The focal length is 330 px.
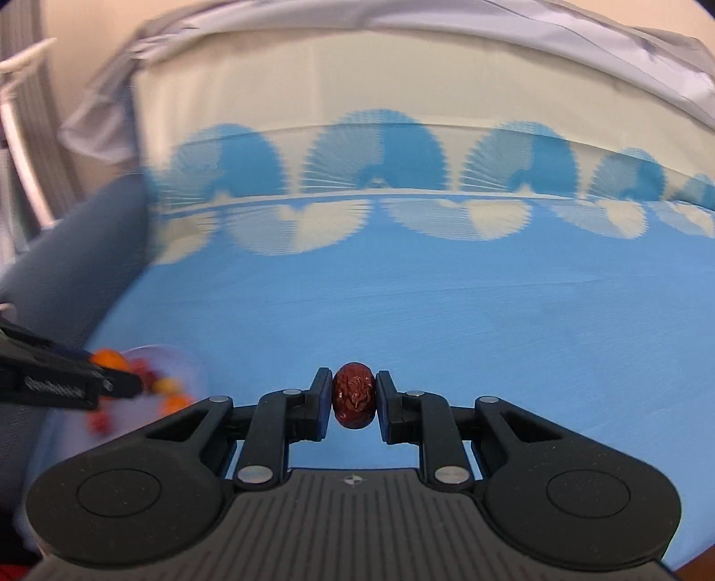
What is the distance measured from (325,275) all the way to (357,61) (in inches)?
15.80

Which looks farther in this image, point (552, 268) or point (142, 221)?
point (142, 221)

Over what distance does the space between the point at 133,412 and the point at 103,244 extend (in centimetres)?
32.3

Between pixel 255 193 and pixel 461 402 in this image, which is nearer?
pixel 461 402

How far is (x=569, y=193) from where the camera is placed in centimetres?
58.5

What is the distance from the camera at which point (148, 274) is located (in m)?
0.534

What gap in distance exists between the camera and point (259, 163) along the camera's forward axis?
58.9 cm

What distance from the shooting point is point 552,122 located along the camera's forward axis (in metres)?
0.516

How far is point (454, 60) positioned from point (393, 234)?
1.192 ft

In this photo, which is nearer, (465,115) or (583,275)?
(583,275)

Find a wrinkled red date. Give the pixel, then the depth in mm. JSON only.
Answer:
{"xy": [354, 395], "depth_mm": 121}

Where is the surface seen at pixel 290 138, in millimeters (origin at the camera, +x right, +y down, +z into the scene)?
(-121, -303, 567)

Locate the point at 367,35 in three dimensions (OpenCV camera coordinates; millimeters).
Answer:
(22, -479, 467)

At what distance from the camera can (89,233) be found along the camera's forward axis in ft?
1.405

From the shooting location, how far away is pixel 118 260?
1.592 ft

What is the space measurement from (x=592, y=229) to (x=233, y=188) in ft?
2.263

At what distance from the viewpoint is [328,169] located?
596 mm

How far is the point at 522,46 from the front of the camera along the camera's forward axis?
44.7 cm
